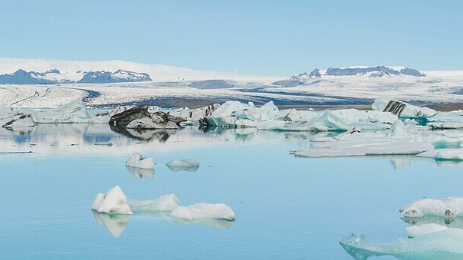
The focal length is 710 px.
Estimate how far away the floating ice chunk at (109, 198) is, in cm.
679.3
